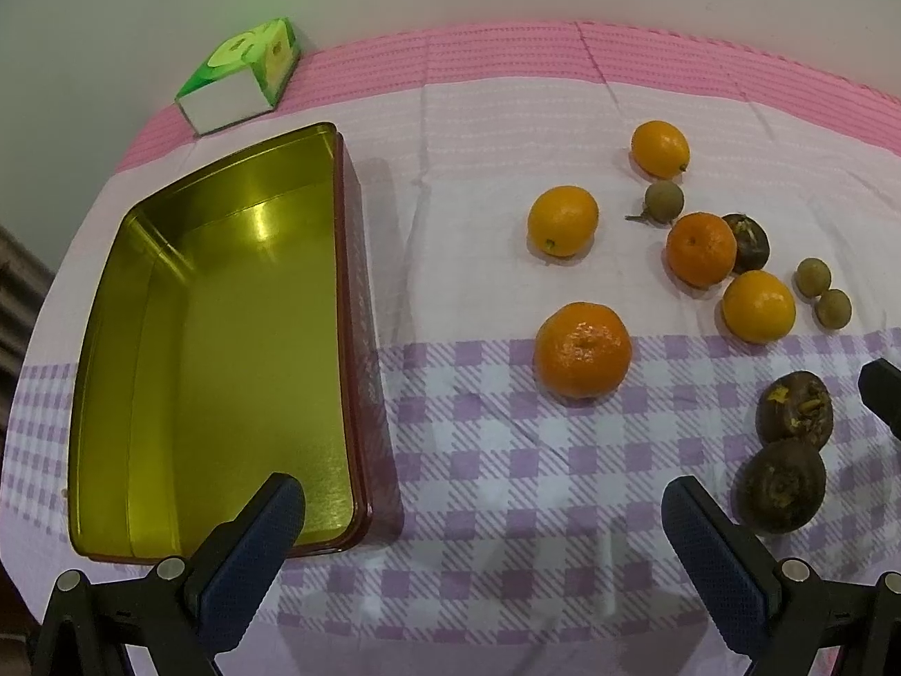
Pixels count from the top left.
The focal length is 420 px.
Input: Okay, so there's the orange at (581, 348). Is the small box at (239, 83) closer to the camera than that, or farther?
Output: Farther
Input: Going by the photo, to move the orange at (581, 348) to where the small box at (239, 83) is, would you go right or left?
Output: Left
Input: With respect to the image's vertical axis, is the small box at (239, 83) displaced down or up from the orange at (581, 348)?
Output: Up
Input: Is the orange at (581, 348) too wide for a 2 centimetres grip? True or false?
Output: True
